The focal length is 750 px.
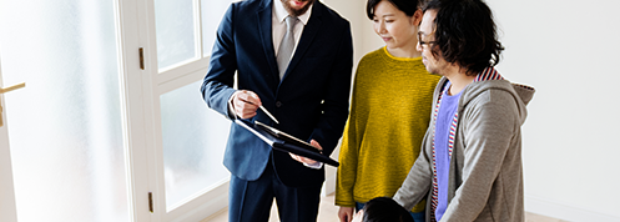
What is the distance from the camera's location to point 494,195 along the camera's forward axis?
175 cm

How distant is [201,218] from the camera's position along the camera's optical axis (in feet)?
12.0

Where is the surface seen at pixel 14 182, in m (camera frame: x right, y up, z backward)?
(-1.04, -0.25, -2.70)

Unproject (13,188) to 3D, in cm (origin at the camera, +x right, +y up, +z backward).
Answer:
(-103, -27, -267)

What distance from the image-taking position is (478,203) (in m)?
1.71

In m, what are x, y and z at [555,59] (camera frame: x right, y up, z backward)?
(1.15, 0.24, -3.48)

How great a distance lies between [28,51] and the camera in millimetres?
2641

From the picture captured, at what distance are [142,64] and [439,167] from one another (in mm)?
1630

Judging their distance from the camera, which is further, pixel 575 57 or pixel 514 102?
pixel 575 57

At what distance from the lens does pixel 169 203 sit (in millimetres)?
3490

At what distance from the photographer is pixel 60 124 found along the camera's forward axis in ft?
9.33

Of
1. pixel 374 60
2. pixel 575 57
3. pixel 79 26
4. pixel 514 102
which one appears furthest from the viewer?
pixel 575 57

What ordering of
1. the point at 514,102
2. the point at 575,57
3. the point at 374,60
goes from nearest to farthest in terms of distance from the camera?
the point at 514,102 → the point at 374,60 → the point at 575,57

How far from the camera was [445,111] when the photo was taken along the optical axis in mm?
1857

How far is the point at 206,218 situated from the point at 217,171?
0.24 metres

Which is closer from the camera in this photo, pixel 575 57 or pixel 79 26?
pixel 79 26

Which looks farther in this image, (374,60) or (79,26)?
(79,26)

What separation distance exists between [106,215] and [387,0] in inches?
67.3

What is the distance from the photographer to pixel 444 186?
188cm

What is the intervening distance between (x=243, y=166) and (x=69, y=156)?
2.91ft

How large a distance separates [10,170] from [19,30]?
48cm

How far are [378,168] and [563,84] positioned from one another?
1.68 metres

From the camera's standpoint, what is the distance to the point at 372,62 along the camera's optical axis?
84.8 inches
